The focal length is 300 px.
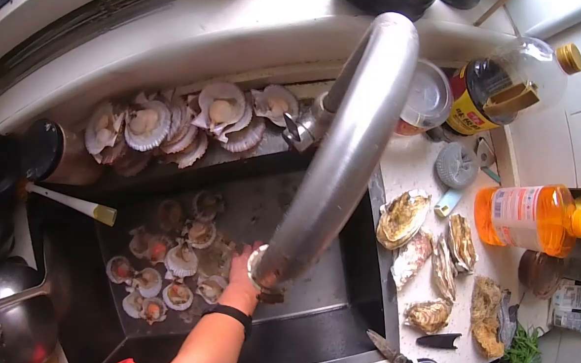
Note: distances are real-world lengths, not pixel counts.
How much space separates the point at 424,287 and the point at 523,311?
288 mm

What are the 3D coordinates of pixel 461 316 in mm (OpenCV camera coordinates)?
(321, 233, 451)

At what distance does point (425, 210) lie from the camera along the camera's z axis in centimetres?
41.4

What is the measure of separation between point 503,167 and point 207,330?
22.22 inches

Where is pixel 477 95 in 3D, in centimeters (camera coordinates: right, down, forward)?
(26.0, -13.4, 35.7)

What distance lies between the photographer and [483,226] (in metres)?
0.45

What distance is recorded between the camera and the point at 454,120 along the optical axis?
0.43 metres

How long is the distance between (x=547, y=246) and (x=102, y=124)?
2.159 ft

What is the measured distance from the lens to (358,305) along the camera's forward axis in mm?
638

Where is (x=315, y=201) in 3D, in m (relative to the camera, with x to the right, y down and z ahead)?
(0.010, 0.008, 0.119)

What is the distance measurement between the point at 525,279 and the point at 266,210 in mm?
590

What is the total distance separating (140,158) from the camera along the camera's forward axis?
0.40m

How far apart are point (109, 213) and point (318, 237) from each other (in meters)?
0.42

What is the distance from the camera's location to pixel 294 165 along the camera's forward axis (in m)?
0.70

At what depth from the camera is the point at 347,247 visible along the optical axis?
0.65 meters

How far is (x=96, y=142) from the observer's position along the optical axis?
354 mm

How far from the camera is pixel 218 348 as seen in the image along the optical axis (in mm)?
323
